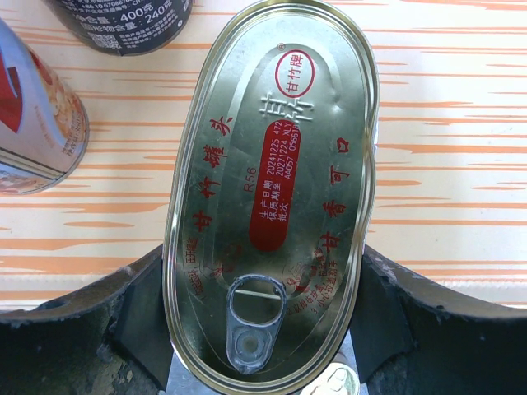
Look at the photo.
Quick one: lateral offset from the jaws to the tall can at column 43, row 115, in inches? My estimate is 3.3 in to the left.
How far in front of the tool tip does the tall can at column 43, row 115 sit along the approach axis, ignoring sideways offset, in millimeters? About 23 mm, forward only.
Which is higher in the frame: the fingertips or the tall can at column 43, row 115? In the frame, the tall can at column 43, row 115 appears higher than the fingertips.
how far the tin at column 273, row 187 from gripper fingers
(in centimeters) About 4.7 cm straight-line.
